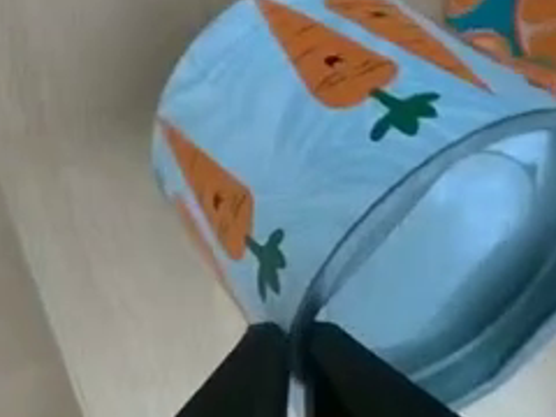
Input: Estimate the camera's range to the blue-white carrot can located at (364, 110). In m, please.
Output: Close to 0.109 m.
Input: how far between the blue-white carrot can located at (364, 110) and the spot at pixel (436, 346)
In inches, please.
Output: Around 2.0 in.
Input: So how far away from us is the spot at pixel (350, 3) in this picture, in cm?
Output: About 13.1 cm from the camera.
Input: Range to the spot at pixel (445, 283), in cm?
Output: I'd say 13.7 cm.
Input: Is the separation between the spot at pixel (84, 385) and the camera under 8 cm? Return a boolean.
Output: False
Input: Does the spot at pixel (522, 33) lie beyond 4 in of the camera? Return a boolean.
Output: True
